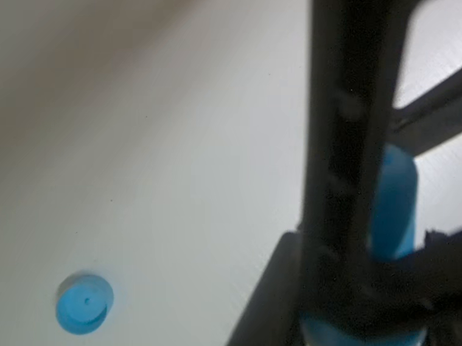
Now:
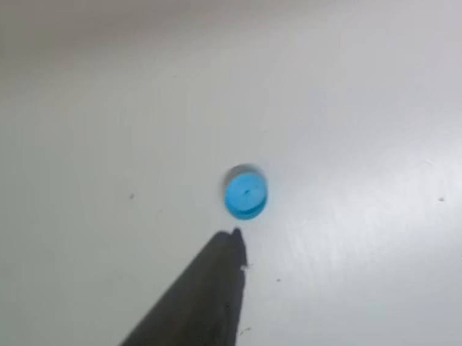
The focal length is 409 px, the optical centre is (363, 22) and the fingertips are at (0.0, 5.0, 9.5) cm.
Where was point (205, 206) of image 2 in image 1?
[49, 332]
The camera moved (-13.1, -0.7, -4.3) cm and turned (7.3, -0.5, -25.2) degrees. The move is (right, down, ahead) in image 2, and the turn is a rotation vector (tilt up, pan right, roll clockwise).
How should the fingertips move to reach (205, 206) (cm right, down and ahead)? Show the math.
In image 1: (49, 332)
Lens distortion: small
Without the rotation = (49, 332) rotated by (-7.3, 0.5, 25.2) degrees = (-94, 233)
Parallax in x = -94 − 205 = -299 px
Pixels from centre = -94 − 363 = -457 px
Depth = (focal length × move right − pixels from centre × move ahead) / parallax = (409 × (-13.1) − (-457) × (-4.3)) / (-299) = (-5357.9 − 1965.1) / (-299) = -7323 / (-299) = 24.5 cm
Right of the camera ≈ -9.5 cm
Down from the camera ≈ 10.4 cm
From the fingertips = (right, down, depth) − fingertips = (-9.5, 10.4, 24.5) − (0.0, 5.0, 9.5) = (-9.5, 5.4, 15.0) cm
If I closed now, would that point be between the fingertips? no
